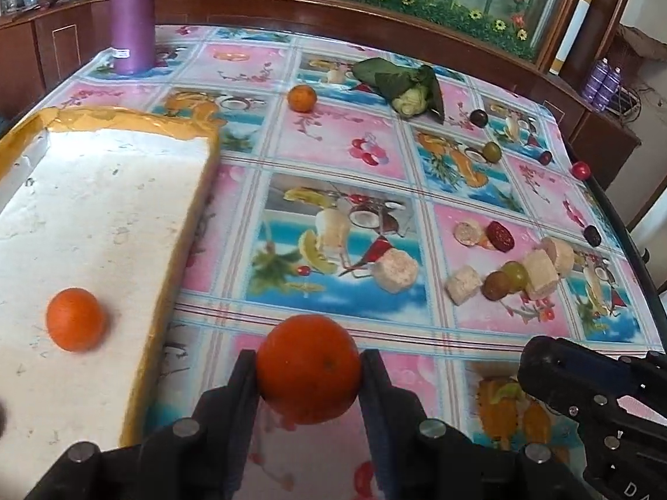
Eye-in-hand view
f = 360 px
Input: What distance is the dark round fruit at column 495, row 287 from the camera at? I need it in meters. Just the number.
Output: 0.238
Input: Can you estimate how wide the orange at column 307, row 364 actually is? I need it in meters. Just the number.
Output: 0.031
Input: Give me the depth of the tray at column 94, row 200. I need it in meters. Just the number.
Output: 0.240
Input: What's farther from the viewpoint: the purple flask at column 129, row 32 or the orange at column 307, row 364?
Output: purple flask
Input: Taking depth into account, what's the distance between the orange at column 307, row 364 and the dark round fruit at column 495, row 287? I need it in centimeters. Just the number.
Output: 19.6
